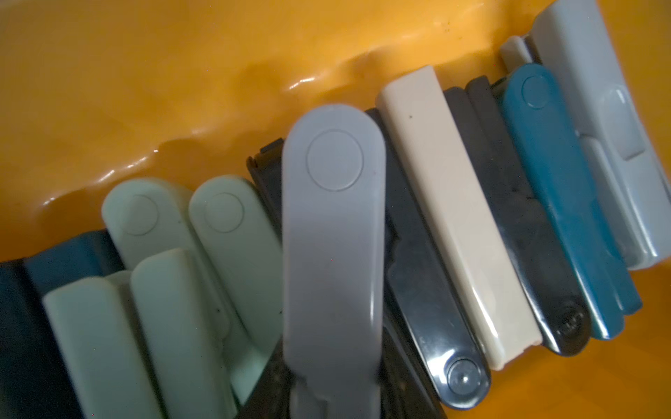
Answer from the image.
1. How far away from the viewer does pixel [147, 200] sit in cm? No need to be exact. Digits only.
10
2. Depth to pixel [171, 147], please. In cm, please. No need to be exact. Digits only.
12
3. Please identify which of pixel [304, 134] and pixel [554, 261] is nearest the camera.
pixel [304, 134]
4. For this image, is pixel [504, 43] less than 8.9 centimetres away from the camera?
No
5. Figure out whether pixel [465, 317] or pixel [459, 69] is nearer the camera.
pixel [465, 317]
